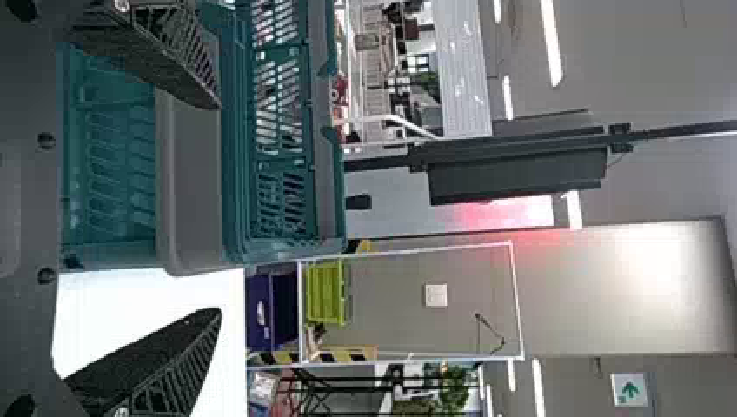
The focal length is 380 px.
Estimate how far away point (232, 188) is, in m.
0.247
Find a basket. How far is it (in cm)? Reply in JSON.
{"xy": [329, 273], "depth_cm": 199.5}
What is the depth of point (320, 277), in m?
2.002
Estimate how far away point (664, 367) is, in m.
2.656
